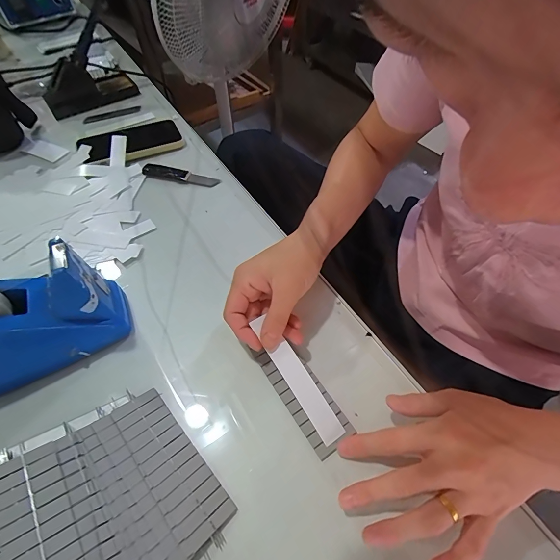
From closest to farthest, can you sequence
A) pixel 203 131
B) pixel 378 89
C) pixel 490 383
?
pixel 378 89
pixel 490 383
pixel 203 131

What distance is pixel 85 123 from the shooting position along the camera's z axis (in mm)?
588

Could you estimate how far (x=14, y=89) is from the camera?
587 mm

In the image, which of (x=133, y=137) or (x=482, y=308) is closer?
(x=482, y=308)

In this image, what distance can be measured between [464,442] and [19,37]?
1106mm

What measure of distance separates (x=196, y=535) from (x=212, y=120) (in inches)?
54.21

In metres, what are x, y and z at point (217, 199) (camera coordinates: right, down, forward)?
(-0.088, -0.114, 0.461)

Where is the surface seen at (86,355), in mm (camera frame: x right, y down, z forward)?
(-191, 75, 320)

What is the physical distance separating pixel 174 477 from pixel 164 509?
0.021m

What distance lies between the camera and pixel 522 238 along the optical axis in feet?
0.822

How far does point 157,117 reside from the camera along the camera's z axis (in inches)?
23.11

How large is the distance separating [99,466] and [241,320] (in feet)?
0.513

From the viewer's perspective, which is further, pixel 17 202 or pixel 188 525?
pixel 17 202

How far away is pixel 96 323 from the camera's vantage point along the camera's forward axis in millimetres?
311

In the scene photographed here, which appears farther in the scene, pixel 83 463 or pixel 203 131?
pixel 203 131

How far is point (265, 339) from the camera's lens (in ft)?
0.957

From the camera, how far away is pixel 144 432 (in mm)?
275

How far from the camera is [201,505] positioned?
0.810ft

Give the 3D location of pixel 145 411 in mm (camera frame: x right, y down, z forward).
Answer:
(-118, 116, 287)

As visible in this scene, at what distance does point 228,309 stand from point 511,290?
0.249m

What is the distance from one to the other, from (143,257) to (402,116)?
1.099ft

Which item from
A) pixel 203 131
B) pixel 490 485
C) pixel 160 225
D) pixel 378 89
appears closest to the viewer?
pixel 490 485

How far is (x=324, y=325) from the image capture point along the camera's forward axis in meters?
0.342
